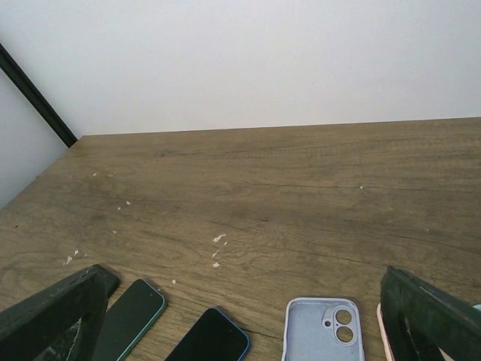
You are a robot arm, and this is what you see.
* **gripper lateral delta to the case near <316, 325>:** Right: 79 mm
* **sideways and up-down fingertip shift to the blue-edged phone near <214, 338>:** Left: 31 mm, down: 228 mm
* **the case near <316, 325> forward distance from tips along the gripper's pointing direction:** 146 mm
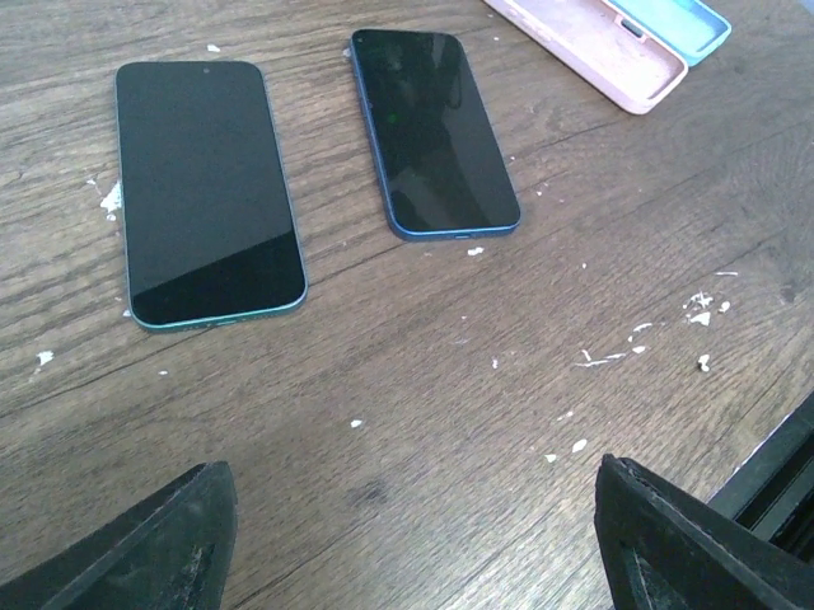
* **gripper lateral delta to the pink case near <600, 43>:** Right: 136 mm
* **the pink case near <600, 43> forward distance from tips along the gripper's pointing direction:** 335 mm
